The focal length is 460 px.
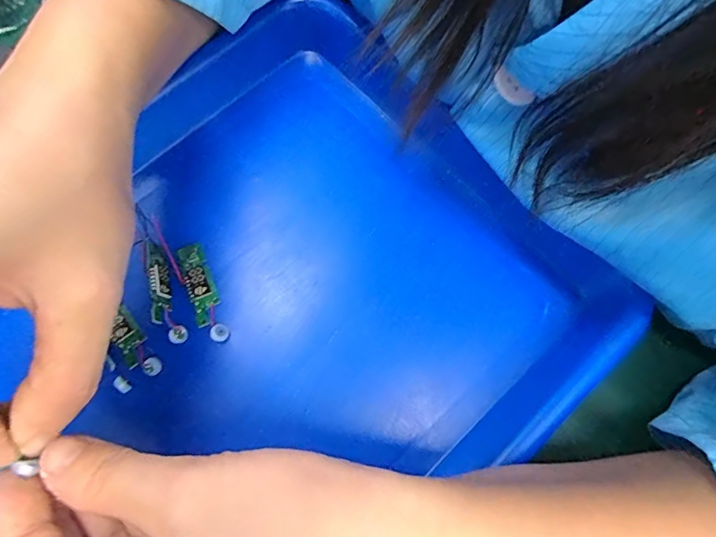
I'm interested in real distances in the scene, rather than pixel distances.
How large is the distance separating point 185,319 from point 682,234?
0.201 m

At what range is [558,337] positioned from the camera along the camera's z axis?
0.693 ft

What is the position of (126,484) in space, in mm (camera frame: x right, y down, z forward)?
(-64, 60, 128)

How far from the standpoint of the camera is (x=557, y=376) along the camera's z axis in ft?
0.648

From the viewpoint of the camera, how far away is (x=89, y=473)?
13.4 centimetres

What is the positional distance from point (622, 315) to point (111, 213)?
0.662 feet

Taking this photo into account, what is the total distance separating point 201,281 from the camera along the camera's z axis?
0.729ft

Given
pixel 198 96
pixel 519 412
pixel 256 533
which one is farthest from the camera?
pixel 198 96

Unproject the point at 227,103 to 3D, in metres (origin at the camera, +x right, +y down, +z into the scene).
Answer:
(-0.073, -0.092, 0.255)

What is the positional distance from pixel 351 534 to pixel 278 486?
22 mm

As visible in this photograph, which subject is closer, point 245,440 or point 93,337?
point 93,337

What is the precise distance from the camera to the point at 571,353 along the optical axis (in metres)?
0.201

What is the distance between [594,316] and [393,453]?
0.360ft

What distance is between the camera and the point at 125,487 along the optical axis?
127 mm

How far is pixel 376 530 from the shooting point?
120mm

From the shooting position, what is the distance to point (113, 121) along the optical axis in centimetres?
15.3

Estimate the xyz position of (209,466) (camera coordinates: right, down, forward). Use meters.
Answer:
(-0.041, 0.055, 0.127)

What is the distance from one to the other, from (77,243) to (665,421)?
0.224 m

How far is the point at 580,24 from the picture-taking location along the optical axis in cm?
13.3

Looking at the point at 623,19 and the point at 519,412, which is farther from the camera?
the point at 519,412

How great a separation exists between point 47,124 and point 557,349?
212 mm

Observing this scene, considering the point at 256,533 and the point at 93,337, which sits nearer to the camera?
the point at 256,533

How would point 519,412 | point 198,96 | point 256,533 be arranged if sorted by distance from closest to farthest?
point 256,533 → point 519,412 → point 198,96
